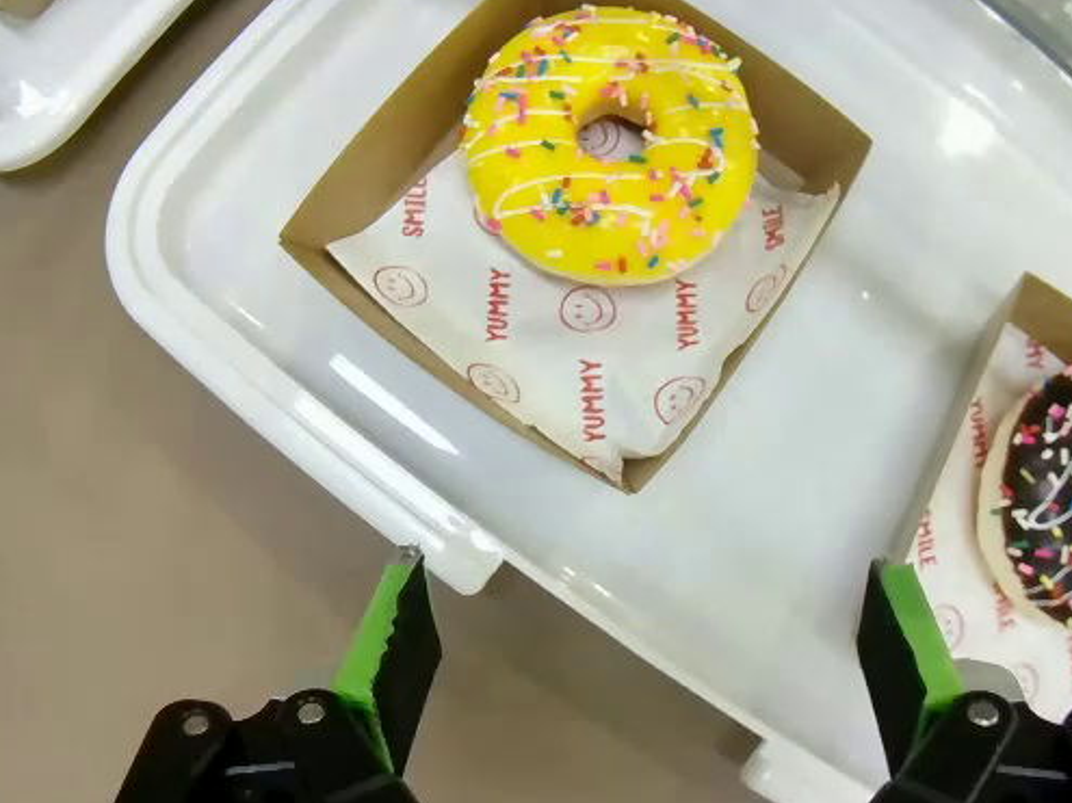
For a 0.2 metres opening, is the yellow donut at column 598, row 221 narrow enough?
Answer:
yes
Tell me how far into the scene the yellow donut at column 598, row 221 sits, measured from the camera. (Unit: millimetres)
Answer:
224 millimetres
